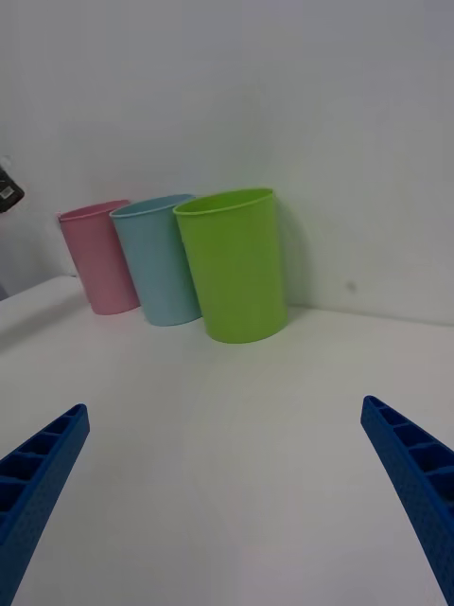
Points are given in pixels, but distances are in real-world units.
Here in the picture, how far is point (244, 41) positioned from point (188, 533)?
596 millimetres

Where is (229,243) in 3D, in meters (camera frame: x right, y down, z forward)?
(0.009, -0.086, 0.515)

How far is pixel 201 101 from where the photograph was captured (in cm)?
58.6

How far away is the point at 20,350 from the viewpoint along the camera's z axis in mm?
739

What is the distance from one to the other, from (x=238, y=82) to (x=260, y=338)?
1.257 ft

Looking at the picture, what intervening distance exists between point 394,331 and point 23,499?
53.2cm

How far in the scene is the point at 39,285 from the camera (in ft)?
3.71

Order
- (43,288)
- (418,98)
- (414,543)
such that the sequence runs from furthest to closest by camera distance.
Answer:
1. (43,288)
2. (418,98)
3. (414,543)

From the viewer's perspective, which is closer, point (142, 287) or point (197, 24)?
point (197, 24)

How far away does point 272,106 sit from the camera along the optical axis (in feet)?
1.72

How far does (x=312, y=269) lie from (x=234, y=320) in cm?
16.2

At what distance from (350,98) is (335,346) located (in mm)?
327

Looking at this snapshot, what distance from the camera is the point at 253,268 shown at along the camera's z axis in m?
0.54

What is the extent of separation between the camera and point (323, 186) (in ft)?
1.77

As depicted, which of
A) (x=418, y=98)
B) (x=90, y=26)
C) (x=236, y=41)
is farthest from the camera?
(x=90, y=26)

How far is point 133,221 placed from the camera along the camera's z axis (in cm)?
59.7

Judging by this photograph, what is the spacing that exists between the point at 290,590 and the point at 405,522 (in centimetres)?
10.8

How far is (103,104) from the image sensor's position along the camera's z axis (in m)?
0.72

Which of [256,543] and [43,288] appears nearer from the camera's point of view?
[256,543]

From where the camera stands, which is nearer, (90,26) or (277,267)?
(277,267)

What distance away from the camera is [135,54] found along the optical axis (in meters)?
0.62

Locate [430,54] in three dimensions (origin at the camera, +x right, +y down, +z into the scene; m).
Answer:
(0.222, -0.269, 0.393)

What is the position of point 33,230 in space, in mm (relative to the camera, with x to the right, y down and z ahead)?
(-591, -235, 1152)
